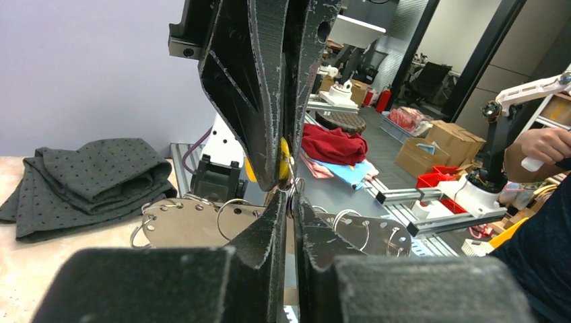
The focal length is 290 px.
Q1. distance camera pixel (473, 17)
Give it in cm. No need to be exact. Number only.
A1. 378

Q2. How far is pixel (466, 45) from where the picture was taken (cm)? No need to be exact. Number only.
A2. 389

Q3. What distance separates pixel (34, 49) from the camera (cm)? No need to be exact. Number only.
A3. 54

Q4. Is pixel (376, 52) or pixel (436, 126) the nearer one?
A4. pixel (436, 126)

Q5. i need the depth for pixel (249, 160)
Give it in cm. No need to be exact. Number only.
A5. 16

Q6. What distance is pixel (402, 91) from the camera at (cm)? No need to be exact. Number only.
A6. 443

